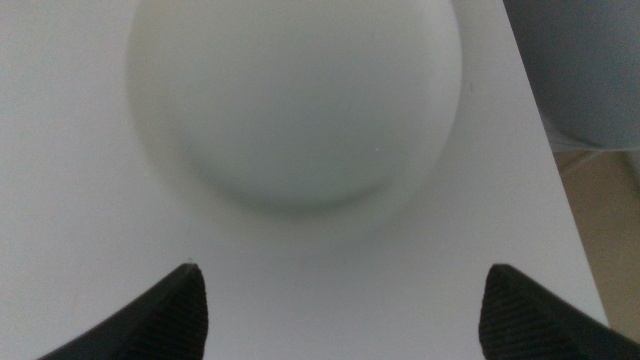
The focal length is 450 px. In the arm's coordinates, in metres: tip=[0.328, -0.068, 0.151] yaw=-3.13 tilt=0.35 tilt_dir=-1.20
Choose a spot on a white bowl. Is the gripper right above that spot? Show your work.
White bowl: at (295, 95)
Spot straight below the gripper: (363, 227)
Gap right in the image ≈ -0.039 m
Gap up in the image ≈ 0.075 m
Image right, in the arm's axes = (cos(yaw), sin(yaw)) = (cos(-3.13), sin(-3.13)) = (-1.000, -0.012)
Image up, in the arm's axes = (-sin(yaw), cos(yaw)) = (0.012, -1.000)
Move = gap right × image right + gap up × image up = -0.039 × (-1.000, -0.012) + 0.075 × (0.012, -1.000) = (0.040, -0.075) m
New position = tip + move = (0.328, -0.068) + (0.040, -0.075) = (0.368, -0.143) m
Distance to move = √(0.040² + (-0.075)²) = 0.085 m
Lined up (within 0.02 m)? 0.085 ≥ 0.02, so no
